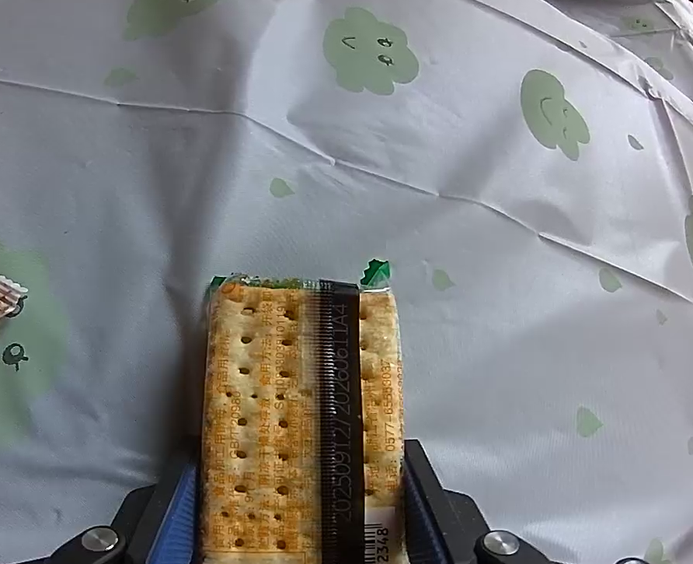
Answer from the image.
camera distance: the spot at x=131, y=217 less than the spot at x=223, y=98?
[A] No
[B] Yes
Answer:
B
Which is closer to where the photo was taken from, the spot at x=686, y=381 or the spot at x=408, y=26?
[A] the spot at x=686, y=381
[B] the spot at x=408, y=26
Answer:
A
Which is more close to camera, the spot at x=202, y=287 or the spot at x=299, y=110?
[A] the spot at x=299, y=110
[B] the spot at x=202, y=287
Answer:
B
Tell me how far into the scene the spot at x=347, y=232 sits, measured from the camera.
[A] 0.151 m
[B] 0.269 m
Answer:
A
